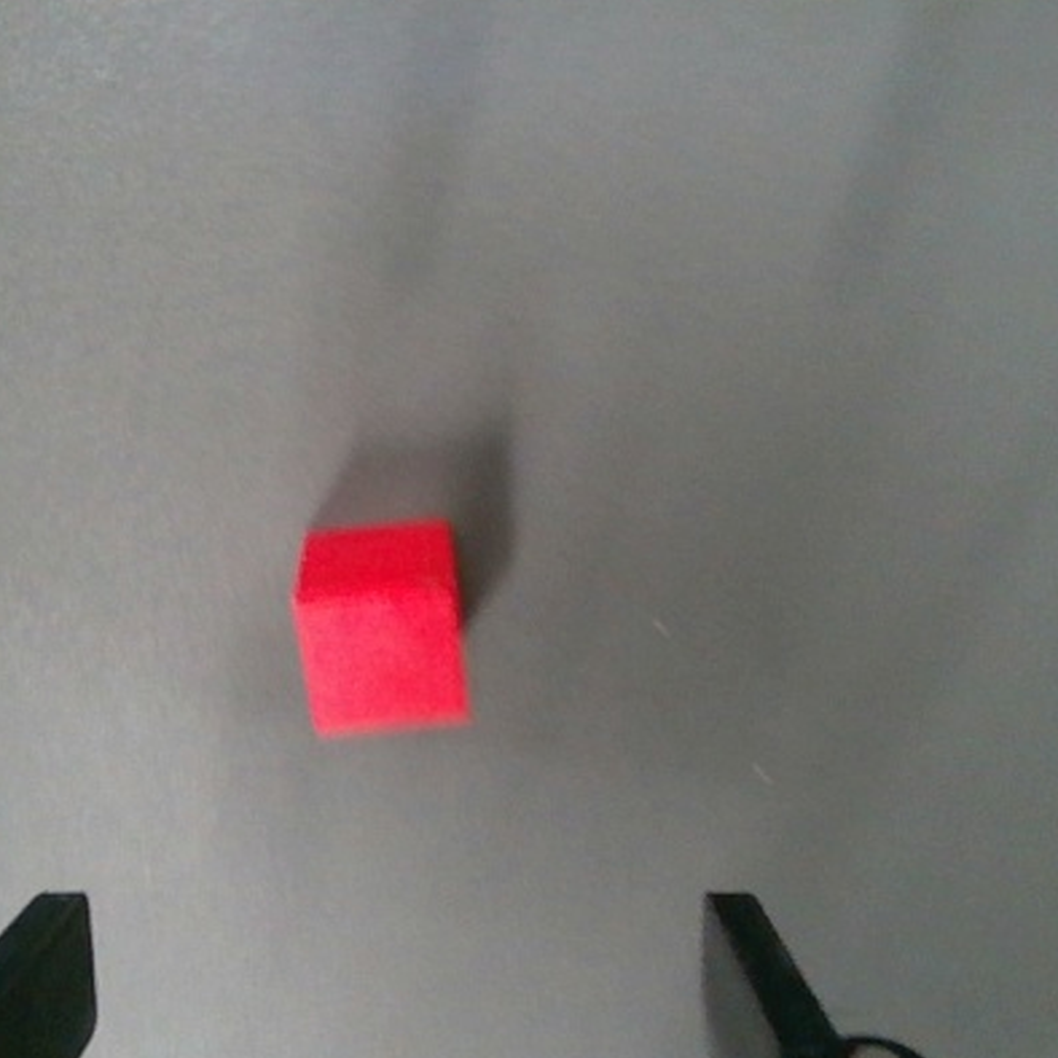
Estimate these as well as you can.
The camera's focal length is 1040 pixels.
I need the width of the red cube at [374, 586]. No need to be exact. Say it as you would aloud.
three centimetres
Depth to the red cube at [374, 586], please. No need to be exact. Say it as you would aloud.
twenty-two centimetres
